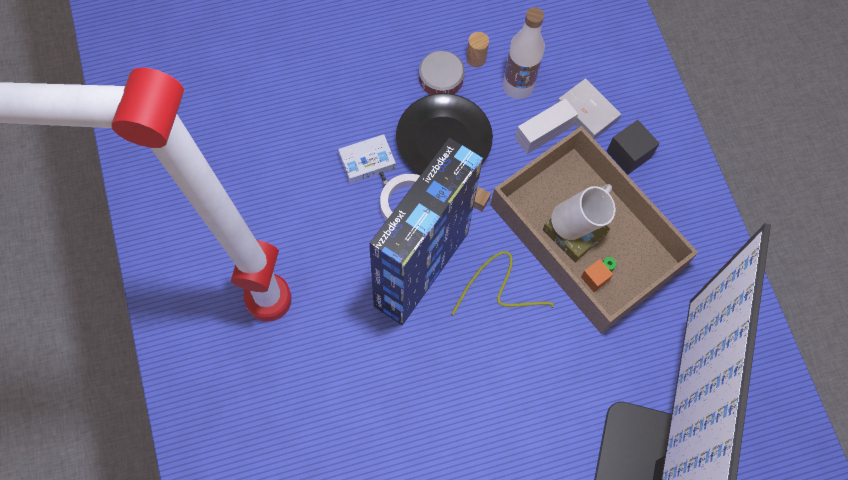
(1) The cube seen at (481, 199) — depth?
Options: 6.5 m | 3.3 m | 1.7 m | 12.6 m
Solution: 1.7 m
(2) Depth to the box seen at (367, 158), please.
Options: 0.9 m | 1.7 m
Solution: 1.7 m
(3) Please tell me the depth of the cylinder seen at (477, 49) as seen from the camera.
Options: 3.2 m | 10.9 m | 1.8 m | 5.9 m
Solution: 1.8 m
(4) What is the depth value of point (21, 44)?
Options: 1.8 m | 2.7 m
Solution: 2.7 m
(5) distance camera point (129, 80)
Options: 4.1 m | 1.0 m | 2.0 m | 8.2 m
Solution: 1.0 m
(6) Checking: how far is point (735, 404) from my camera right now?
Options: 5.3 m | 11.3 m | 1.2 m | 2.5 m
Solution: 1.2 m
